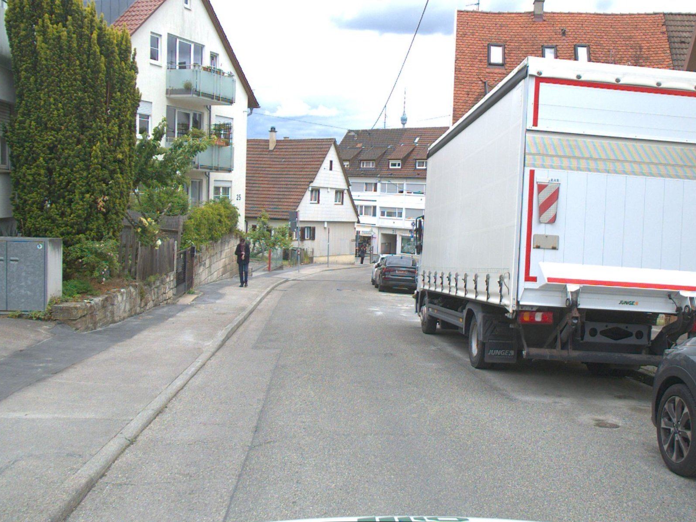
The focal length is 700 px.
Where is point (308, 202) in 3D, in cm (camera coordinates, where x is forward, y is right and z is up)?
(5744, -323, 459)

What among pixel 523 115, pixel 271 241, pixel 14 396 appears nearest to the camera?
pixel 14 396

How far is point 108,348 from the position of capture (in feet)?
33.1

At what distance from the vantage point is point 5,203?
12.6 m

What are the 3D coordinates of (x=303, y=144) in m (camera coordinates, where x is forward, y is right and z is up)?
(60.63, -3.84, 9.59)

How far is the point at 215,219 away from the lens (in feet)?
85.3

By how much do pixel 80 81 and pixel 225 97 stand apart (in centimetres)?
1798

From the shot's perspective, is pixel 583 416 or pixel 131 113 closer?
pixel 583 416

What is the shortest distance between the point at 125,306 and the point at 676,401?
1056cm

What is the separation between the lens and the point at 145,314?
48.7 ft

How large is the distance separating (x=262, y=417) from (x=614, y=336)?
15.6 feet

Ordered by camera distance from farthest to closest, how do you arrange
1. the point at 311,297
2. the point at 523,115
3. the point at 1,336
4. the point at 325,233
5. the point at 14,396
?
the point at 325,233
the point at 311,297
the point at 1,336
the point at 523,115
the point at 14,396

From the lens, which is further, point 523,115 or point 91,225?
point 91,225

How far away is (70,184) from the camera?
41.1ft

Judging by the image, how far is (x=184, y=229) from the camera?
889 inches

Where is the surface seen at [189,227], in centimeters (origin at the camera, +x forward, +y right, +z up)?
(2259, -505, 102)

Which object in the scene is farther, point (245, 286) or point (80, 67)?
point (245, 286)

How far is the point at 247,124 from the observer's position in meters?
34.0

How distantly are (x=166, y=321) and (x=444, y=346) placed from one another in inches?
216

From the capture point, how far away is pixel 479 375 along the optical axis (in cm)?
916

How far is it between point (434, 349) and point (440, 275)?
3.91 feet

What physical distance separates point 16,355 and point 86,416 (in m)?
2.79

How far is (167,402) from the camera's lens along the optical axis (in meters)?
7.05
